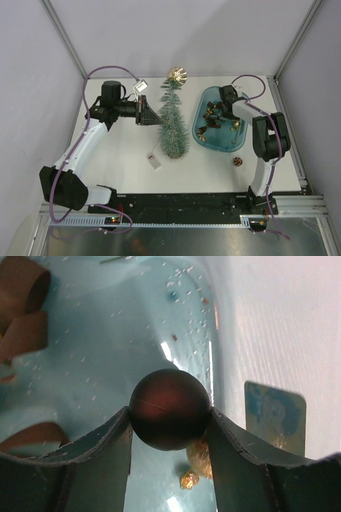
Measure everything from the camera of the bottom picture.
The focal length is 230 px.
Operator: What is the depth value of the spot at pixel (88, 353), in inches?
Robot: 6.2 in
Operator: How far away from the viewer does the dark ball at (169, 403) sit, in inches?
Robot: 4.7 in
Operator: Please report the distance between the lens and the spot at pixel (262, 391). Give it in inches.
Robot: 5.6 in
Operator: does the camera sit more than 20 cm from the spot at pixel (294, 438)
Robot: Nope
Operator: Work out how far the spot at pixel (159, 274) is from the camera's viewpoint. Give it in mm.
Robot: 152 mm
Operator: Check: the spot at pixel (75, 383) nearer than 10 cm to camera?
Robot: Nope
